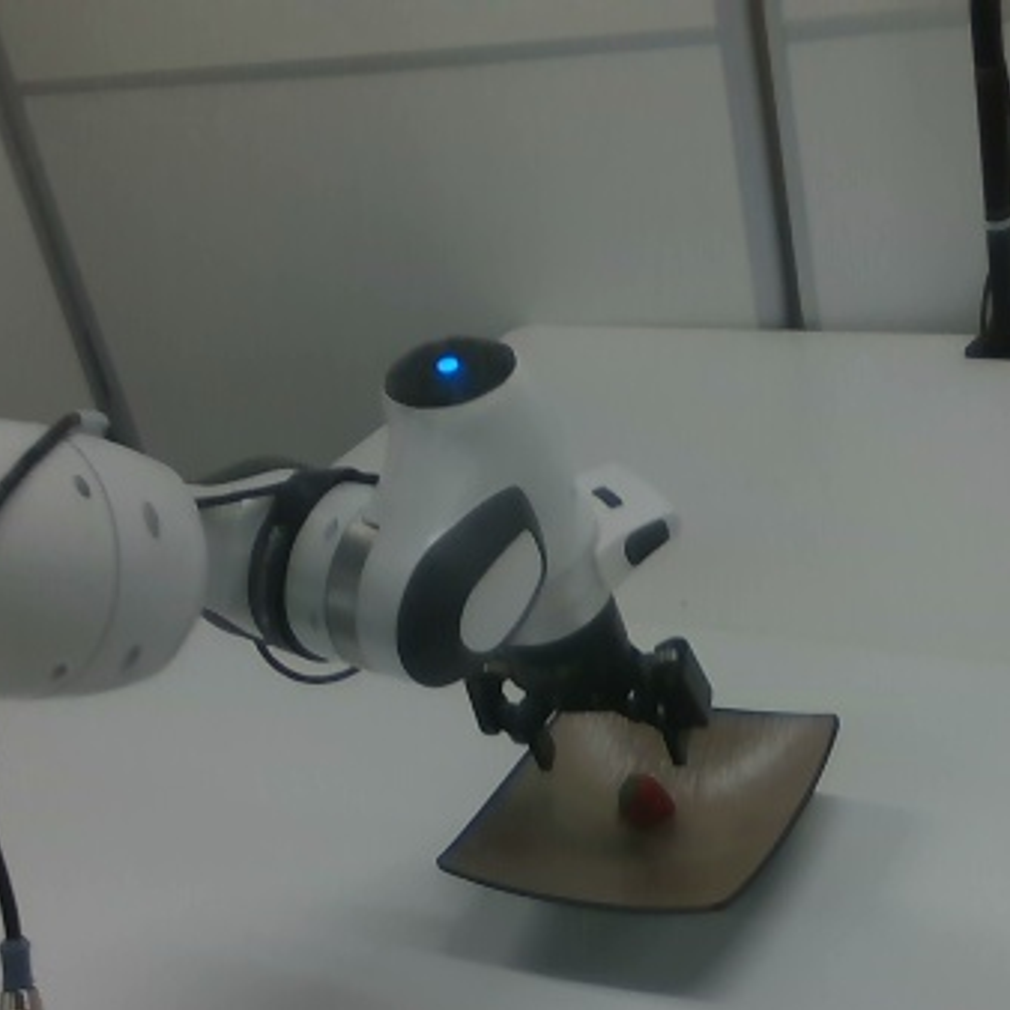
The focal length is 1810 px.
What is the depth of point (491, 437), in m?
0.918
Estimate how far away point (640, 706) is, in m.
1.124
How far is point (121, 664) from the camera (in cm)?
72.0
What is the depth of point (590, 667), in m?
1.071
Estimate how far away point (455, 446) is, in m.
0.910
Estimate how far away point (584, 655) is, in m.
1.062
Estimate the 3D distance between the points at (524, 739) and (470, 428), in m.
0.306
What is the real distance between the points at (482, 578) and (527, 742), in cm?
27.9
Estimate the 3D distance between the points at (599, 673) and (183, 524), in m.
0.387
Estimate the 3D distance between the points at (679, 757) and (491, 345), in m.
0.333
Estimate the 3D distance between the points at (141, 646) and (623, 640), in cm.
41.5
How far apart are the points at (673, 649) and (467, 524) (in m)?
0.225
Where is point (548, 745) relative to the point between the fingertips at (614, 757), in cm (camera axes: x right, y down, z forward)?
-4.3, -0.8, 0.5
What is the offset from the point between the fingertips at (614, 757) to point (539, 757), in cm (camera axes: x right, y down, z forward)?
-4.9, 0.0, -0.7
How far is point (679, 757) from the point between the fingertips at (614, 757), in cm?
5.1
